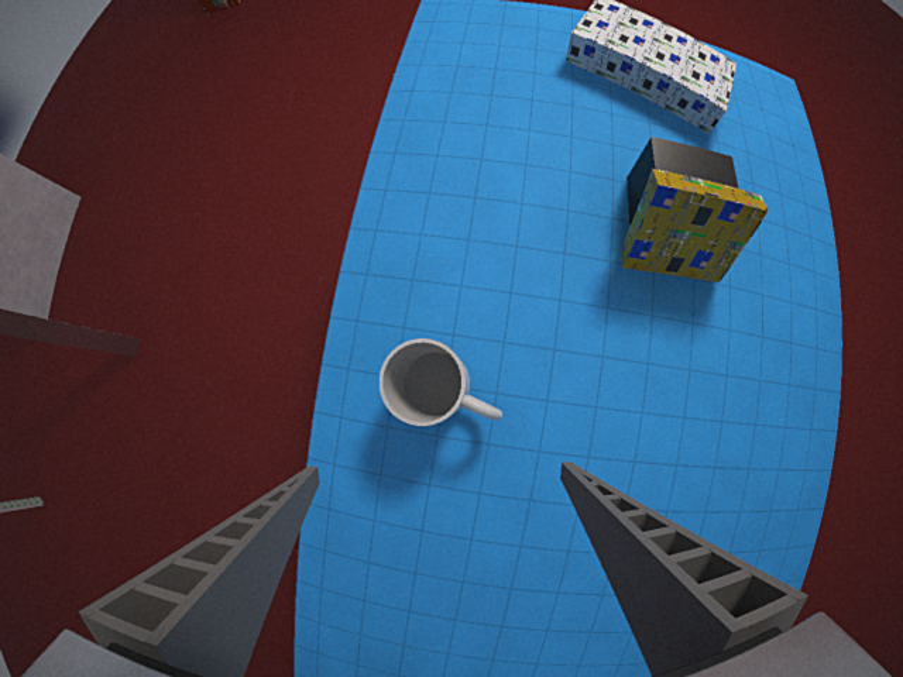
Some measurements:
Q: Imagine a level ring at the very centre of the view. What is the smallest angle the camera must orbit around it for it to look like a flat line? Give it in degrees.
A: 81 deg
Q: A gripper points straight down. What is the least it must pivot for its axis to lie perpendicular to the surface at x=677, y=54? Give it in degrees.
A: 0 deg
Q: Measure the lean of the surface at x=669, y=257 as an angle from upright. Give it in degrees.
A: 22 deg
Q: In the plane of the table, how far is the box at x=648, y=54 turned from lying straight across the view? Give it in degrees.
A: 30 deg
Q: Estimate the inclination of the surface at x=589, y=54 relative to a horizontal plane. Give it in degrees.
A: 90 deg
